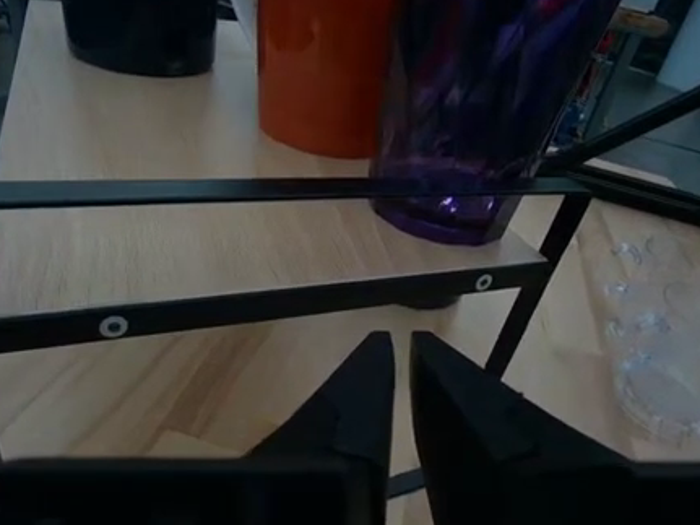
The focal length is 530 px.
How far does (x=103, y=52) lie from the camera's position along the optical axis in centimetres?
30.7

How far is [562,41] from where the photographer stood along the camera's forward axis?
16.5cm

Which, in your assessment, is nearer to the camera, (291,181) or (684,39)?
(291,181)

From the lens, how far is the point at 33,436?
0.27 meters

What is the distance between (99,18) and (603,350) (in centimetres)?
43.0

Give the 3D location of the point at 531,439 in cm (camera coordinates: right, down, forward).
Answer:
(2.2, 2.1, 6.2)

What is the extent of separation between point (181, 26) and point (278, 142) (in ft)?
0.35

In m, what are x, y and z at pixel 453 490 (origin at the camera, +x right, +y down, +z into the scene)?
(0.015, 0.032, 0.074)

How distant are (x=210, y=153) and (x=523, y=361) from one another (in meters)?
0.28

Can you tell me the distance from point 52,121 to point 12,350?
5.61 inches

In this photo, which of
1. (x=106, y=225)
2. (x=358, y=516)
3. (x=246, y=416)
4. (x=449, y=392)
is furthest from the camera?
(x=246, y=416)

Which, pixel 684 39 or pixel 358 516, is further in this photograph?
pixel 684 39

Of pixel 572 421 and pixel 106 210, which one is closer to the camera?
pixel 106 210

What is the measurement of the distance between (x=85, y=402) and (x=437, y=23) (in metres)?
0.27

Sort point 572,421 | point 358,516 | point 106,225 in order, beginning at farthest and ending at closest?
point 572,421, point 106,225, point 358,516

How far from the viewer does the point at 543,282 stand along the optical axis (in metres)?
0.22

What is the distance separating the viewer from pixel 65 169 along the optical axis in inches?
8.14

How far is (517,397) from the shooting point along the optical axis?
0.241ft

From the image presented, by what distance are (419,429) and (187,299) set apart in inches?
3.51

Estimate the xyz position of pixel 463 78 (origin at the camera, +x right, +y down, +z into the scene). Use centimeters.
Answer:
(3.8, -6.1, 17.5)

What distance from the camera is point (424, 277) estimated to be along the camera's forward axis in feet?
0.62

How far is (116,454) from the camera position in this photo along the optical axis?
274 mm

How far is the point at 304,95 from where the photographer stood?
256mm
